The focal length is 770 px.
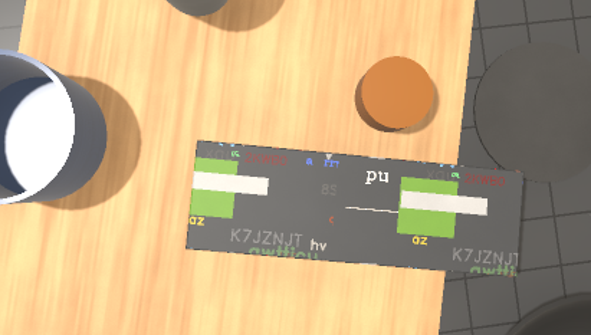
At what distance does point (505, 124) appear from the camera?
0.53 metres

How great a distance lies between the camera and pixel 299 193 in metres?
0.46

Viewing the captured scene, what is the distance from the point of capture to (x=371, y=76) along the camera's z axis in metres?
0.49

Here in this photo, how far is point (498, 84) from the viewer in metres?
0.53

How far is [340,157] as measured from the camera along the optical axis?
18.06 inches

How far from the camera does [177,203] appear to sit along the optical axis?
522 millimetres

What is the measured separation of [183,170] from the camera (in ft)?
1.71

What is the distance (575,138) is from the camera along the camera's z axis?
532mm
